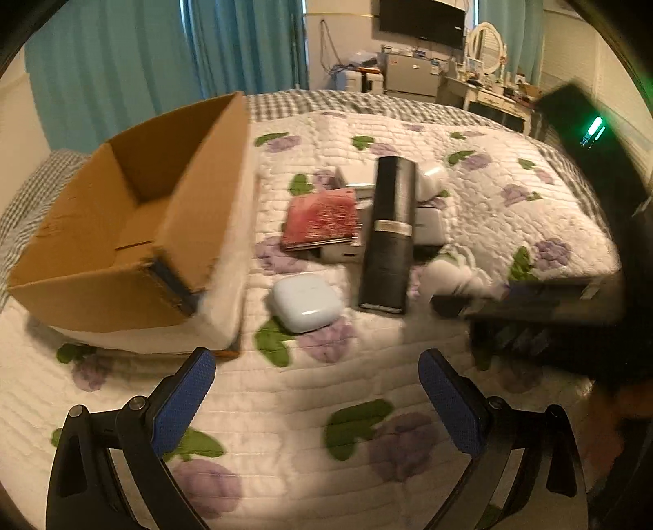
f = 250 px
Question: How much farther than the point at (105, 311) is the point at (313, 161) from the camera?
Answer: About 19.7 cm

Question: How much farther than the point at (437, 355) is the point at (173, 362) from the camera?
Answer: About 6.7 cm

Question: How much farther than the point at (150, 346) is the point at (397, 110) from the camera?
Answer: About 26.6 cm

Question: Please tell me the depth of the point at (432, 152) as seen from the camera.
Answer: About 32.1 cm

